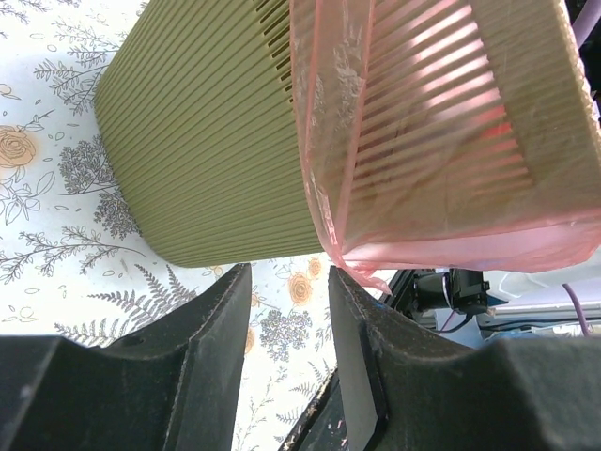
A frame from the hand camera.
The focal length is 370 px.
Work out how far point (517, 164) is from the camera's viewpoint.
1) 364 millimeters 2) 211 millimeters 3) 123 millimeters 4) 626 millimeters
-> 3) 123 millimeters
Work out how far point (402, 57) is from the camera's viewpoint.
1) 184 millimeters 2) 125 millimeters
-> 2) 125 millimeters
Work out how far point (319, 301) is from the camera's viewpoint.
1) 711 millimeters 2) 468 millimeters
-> 2) 468 millimeters
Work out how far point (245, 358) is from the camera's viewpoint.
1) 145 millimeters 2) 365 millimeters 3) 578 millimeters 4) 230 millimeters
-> 2) 365 millimeters
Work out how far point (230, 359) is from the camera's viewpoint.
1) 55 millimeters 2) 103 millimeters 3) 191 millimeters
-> 2) 103 millimeters
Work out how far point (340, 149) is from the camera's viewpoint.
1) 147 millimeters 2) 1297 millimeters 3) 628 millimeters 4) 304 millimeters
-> 1) 147 millimeters
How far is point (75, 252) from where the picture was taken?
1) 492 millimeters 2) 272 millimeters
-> 2) 272 millimeters
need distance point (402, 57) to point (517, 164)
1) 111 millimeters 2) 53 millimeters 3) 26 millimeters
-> 2) 53 millimeters
